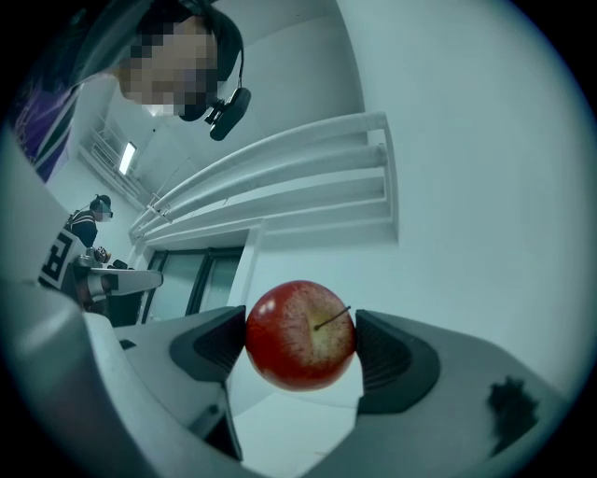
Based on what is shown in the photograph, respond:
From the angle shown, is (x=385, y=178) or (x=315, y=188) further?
(x=315, y=188)

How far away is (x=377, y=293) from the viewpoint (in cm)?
61.9

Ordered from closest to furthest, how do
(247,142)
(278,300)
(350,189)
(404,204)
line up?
(278,300)
(404,204)
(350,189)
(247,142)

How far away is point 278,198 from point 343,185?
524 mm

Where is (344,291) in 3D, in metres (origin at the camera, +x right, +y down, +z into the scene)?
(0.229, 0.276, 0.685)

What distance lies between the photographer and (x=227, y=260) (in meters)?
1.583

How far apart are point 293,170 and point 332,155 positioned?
266 mm

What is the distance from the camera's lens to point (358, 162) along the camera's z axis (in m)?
0.750

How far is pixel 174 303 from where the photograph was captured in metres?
1.560

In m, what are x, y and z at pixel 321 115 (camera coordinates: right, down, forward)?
(0.278, -1.641, 1.511)

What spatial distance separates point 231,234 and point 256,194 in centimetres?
46.3

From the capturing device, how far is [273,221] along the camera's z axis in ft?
3.781

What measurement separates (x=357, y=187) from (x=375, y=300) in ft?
2.420

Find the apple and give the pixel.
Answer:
(300, 335)

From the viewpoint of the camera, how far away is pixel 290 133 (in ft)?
2.197

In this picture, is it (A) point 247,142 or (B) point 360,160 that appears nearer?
(B) point 360,160

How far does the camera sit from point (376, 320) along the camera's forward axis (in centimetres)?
6.5

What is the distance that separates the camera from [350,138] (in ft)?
4.325
